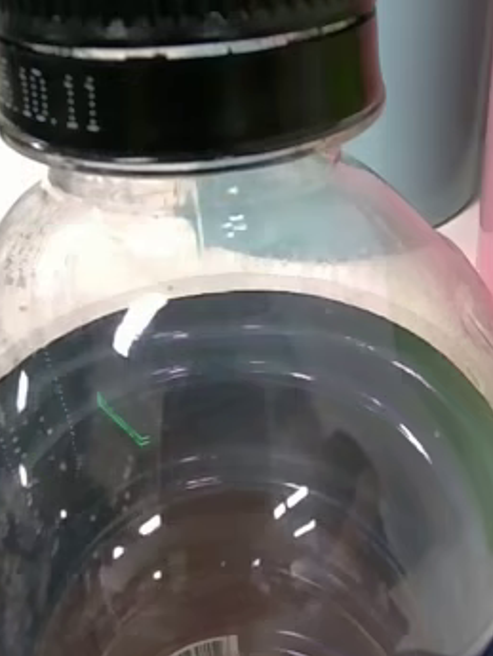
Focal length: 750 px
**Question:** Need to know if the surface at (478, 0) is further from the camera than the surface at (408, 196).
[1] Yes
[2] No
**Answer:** [2] No

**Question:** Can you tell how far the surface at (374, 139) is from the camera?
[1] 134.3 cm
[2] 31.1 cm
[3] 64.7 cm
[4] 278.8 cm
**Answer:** [2] 31.1 cm

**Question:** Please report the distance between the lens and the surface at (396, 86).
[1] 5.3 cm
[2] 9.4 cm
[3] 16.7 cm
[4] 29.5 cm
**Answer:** [4] 29.5 cm

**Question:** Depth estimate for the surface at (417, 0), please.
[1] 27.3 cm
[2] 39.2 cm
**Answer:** [1] 27.3 cm

